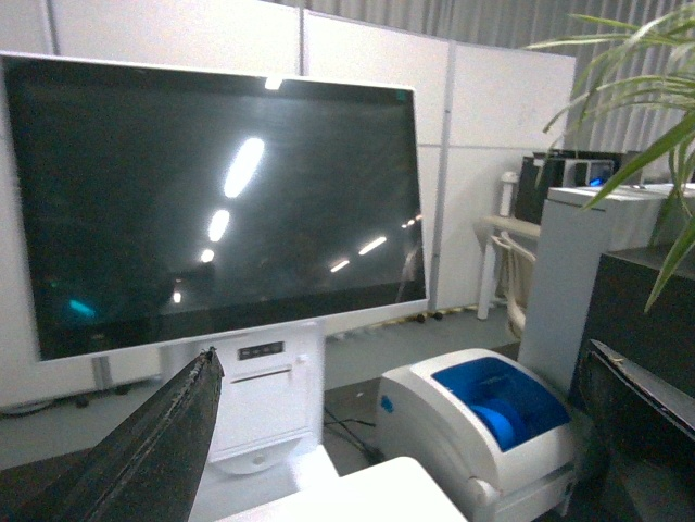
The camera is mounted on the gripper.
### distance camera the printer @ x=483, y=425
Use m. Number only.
0.55

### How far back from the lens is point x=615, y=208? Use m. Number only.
0.56

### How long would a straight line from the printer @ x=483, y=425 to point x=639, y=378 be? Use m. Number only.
0.51

